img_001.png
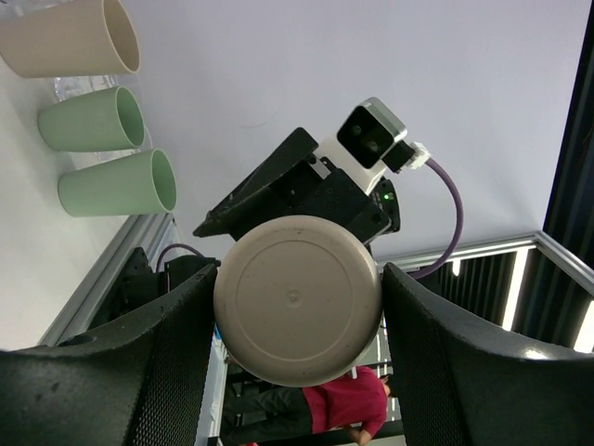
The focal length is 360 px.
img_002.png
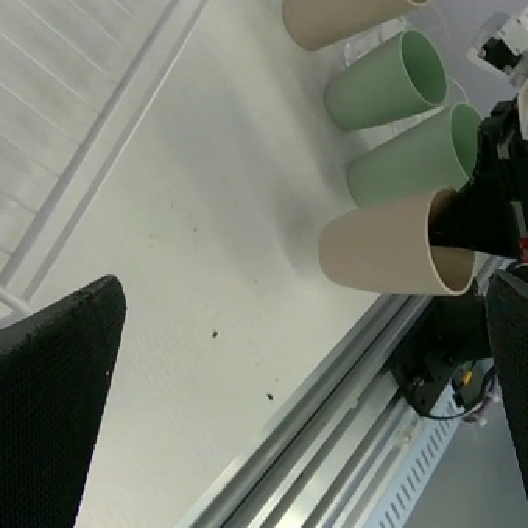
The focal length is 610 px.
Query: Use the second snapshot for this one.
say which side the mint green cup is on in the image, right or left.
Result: Right.
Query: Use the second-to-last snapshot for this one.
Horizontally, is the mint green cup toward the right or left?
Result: Left.
